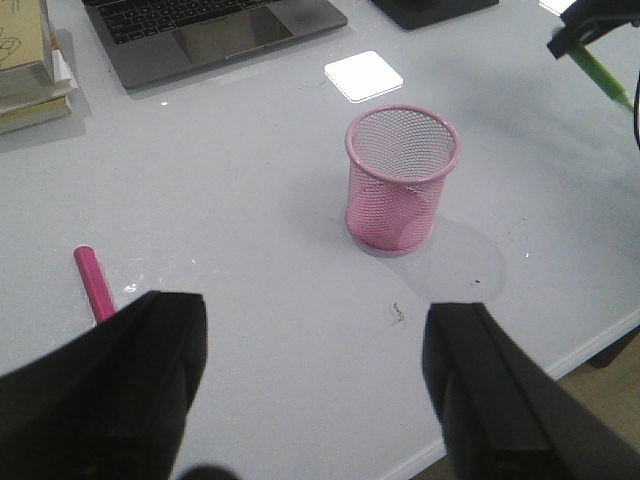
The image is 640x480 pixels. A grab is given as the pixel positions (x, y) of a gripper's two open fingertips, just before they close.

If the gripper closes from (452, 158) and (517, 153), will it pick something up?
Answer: No

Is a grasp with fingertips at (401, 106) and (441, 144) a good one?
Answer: No

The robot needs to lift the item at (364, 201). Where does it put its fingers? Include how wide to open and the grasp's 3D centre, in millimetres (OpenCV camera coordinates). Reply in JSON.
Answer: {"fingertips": [[333, 177], [443, 208]], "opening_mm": 90, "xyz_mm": [52, -19, 382]}

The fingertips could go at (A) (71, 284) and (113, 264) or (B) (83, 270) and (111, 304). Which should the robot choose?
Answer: A

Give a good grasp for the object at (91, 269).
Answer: [[74, 296], [119, 276]]

